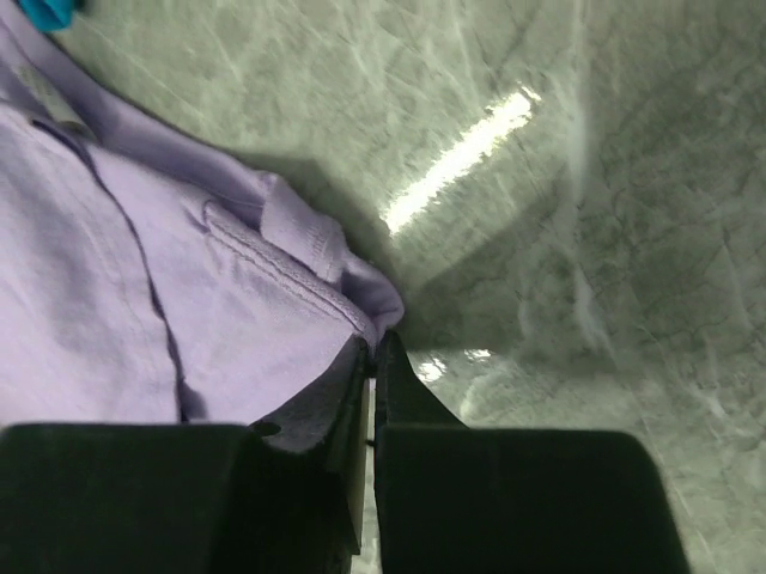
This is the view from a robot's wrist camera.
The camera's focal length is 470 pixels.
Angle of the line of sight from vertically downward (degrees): 44
